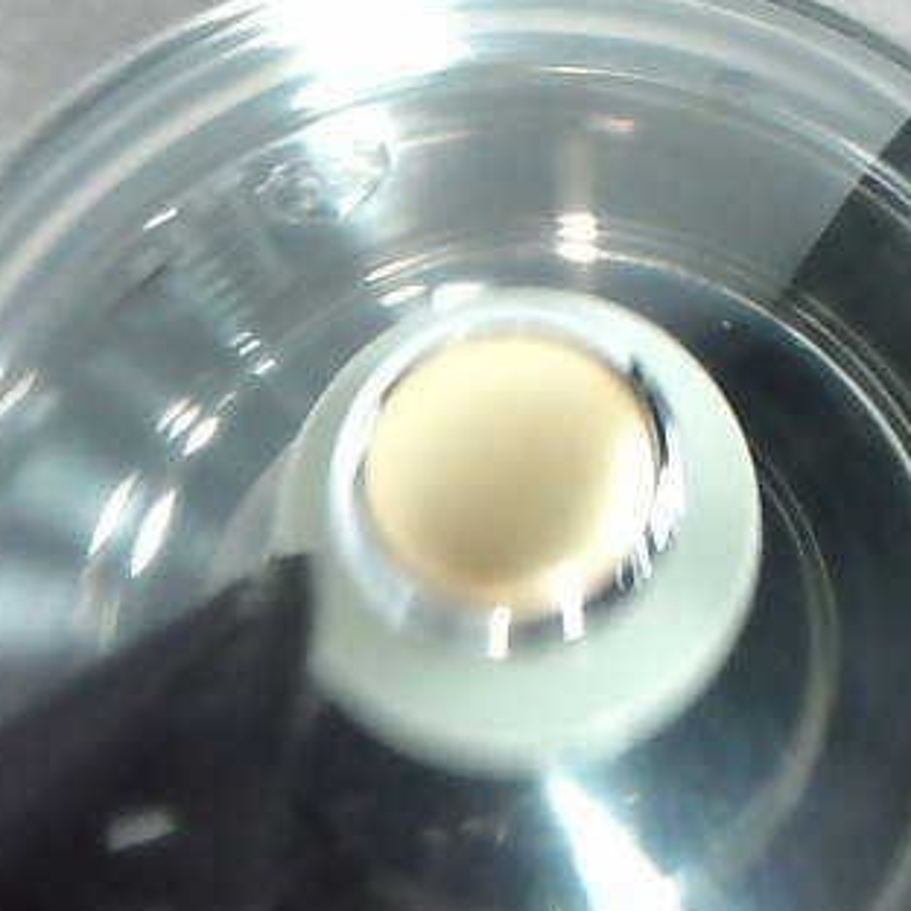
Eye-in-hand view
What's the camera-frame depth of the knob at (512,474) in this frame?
0.178 metres
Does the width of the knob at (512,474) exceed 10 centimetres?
no
